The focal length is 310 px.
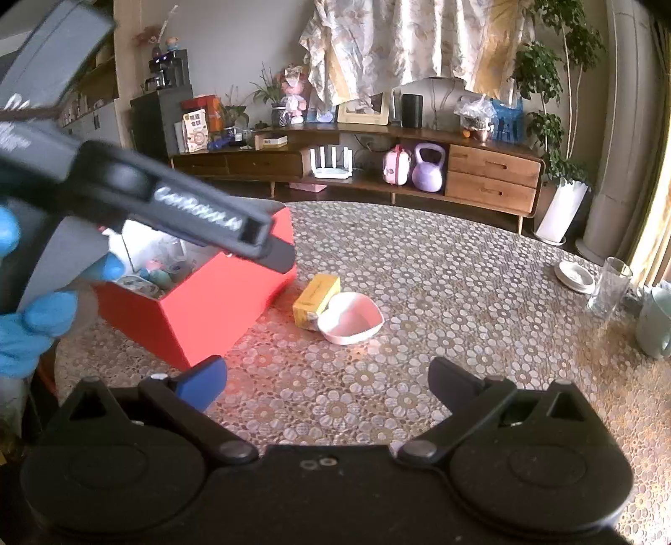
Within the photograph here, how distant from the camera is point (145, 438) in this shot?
0.053 metres

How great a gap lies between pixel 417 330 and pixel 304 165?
5.482ft

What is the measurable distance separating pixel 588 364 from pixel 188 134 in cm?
248.8

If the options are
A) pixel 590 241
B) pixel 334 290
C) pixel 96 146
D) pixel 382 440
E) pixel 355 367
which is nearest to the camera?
pixel 96 146

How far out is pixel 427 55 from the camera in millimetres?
1303

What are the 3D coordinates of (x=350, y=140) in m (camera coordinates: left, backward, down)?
(-0.138, -1.842, -0.930)

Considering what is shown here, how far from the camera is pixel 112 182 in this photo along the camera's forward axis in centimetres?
8.0

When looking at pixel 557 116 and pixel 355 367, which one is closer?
pixel 355 367

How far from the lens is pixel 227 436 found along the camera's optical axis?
61 millimetres

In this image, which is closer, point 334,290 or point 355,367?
point 355,367

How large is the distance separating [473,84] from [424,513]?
73.84 inches

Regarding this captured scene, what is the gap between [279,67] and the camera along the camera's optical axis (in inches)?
68.57

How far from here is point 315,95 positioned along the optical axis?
1.721 m

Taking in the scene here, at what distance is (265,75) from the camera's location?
5.954ft

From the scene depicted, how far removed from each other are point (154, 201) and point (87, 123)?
12.169ft

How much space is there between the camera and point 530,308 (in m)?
0.361

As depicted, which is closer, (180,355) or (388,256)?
(180,355)

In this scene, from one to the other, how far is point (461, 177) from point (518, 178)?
316 millimetres

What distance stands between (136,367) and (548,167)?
5.764 feet

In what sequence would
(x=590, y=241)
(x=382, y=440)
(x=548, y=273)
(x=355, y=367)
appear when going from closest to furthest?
(x=382, y=440), (x=355, y=367), (x=548, y=273), (x=590, y=241)

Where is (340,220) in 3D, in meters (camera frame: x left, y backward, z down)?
(-0.021, -0.588, -0.125)

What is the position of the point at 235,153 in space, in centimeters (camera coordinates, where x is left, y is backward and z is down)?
(61.9, -188.1, -87.9)

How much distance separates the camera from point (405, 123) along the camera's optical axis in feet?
5.392
